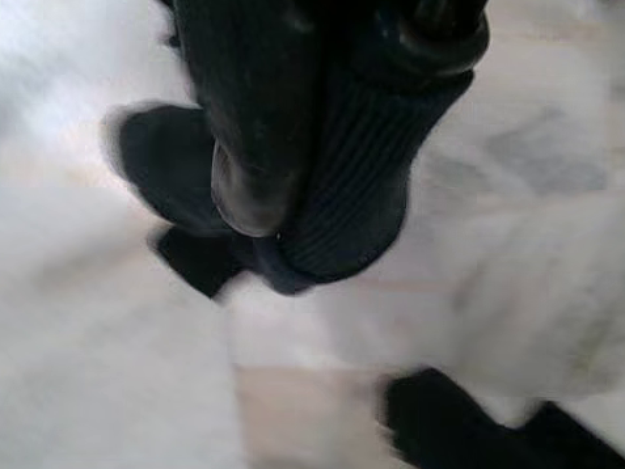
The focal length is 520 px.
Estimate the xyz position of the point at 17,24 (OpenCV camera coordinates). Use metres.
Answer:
(-0.315, -0.224, 0.559)

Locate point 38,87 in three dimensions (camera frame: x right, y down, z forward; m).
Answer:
(-0.299, -0.161, 0.571)

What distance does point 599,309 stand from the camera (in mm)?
808

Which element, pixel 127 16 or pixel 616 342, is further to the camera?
pixel 616 342

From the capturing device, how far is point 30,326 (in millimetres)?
597

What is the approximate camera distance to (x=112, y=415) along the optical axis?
0.628m

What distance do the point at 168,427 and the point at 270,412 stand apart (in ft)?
0.425

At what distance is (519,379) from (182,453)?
0.498 metres

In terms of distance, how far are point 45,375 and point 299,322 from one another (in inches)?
12.23

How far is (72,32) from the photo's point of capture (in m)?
0.572

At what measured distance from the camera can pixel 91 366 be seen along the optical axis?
24.25 inches

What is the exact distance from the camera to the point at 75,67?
577 millimetres

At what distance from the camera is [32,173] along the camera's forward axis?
58.0cm

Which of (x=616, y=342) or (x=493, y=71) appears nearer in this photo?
(x=493, y=71)

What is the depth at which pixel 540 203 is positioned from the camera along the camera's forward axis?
2.389 ft

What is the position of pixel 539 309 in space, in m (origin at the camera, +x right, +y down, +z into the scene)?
(0.331, 0.111, 0.776)

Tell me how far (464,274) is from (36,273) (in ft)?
1.755

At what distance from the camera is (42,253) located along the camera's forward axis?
23.30 inches

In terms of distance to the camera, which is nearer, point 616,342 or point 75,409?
point 75,409

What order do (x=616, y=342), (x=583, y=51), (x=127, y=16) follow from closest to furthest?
(x=127, y=16) < (x=583, y=51) < (x=616, y=342)

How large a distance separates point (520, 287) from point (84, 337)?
0.585 metres

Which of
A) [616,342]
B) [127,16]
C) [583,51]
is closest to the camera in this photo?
[127,16]
